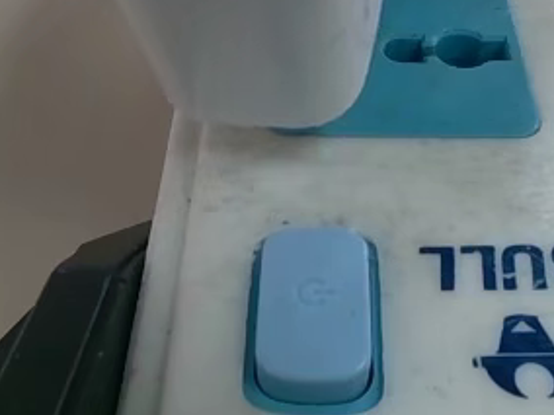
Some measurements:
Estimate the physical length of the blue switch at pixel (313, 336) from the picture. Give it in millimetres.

Approximately 19 mm.

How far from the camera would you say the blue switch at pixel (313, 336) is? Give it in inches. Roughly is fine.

Roughly 3 in.

